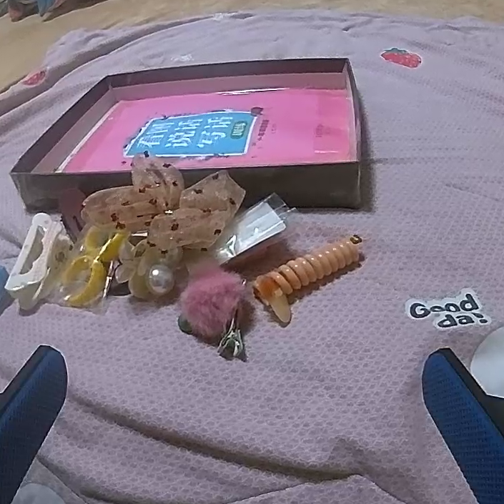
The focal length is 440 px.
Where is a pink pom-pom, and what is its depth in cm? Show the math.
Position in the image: (214, 295)
Edges: (192, 330), (226, 271)
Size in the image = √((226 − 192)² + (330 − 271)²) = 68 px
Actual size ≈ 3.9 cm
Depth = focal length × actual size ÷ size in the image = 440 × 3.9 ÷ 68 = 25.2 cm
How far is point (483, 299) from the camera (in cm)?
23.9
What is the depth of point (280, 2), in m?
0.86
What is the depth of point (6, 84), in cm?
74.6
